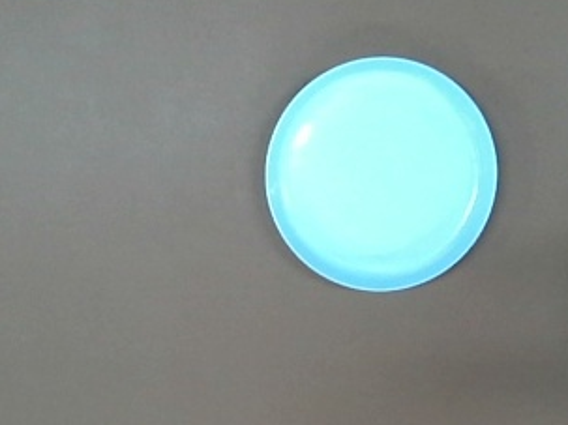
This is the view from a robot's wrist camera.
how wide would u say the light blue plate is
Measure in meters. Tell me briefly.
Best guess: 0.184 metres.
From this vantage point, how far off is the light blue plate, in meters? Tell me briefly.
That's 0.588 metres.
